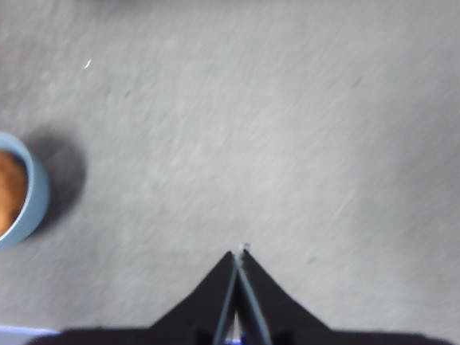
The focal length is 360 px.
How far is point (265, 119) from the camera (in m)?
0.364
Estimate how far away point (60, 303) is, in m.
0.343
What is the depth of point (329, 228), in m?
0.326
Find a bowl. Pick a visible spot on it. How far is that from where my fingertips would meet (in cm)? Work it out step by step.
Where the fingertips would meet: at (239, 259), depth ≈ 13.4 cm
Bowl: at (26, 200), depth ≈ 32.8 cm
Ahead = object depth − fingertip depth = 32.8 − 13.4 = 19.4 cm
Right of the fingertips ≈ -19.3 cm
Down from the fingertips ≈ -1.7 cm
Straight-line distance = √(ahead² + right² + down²) = √(19.4² + (-19.3)² + (-1.7)²) = 27.4 cm
